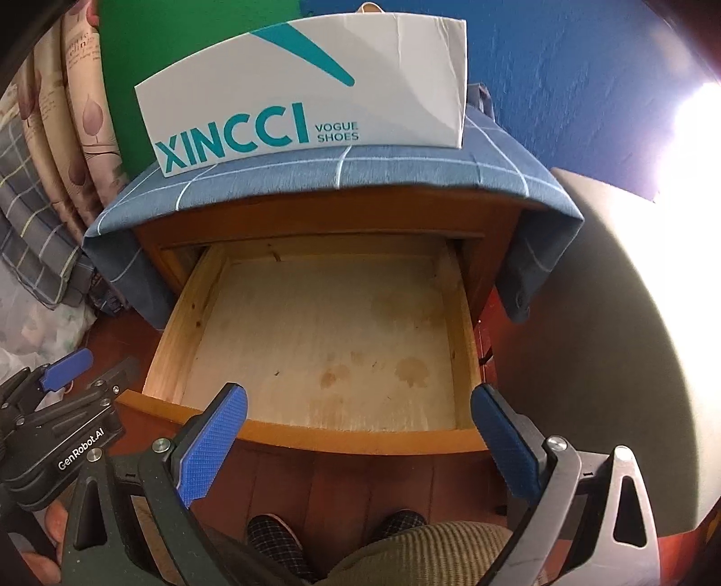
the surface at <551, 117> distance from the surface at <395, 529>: 86 cm
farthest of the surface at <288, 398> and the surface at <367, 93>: the surface at <288, 398>
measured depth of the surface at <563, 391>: 25 cm
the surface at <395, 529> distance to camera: 35 cm
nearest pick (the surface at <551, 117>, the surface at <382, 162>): the surface at <382, 162>
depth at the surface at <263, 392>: 31 cm
